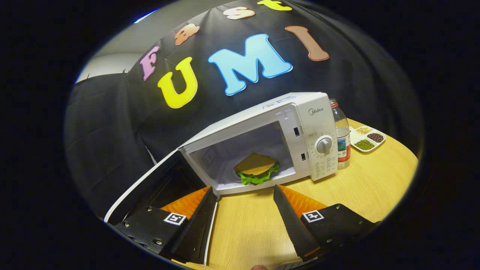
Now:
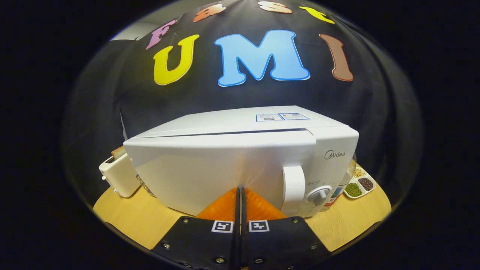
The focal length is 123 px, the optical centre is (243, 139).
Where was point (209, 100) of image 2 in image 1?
[224, 108]
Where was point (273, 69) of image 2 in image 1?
[264, 70]
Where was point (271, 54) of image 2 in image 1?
[257, 59]
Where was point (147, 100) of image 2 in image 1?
[167, 123]
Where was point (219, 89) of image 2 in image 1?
[228, 98]
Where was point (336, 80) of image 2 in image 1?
[315, 61]
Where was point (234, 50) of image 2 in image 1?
[227, 64]
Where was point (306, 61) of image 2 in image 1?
[285, 55]
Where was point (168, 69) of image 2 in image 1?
[178, 92]
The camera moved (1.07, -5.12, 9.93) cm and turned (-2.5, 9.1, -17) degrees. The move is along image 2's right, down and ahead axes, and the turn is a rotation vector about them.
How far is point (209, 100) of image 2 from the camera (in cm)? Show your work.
Same point in image 1: (224, 108)
Lens distortion: too large to triangulate
Depth by eye: about 47.1 cm
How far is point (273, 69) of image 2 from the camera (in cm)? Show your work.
Same point in image 1: (264, 70)
Lens distortion: too large to triangulate
Depth by eye: about 37.5 cm
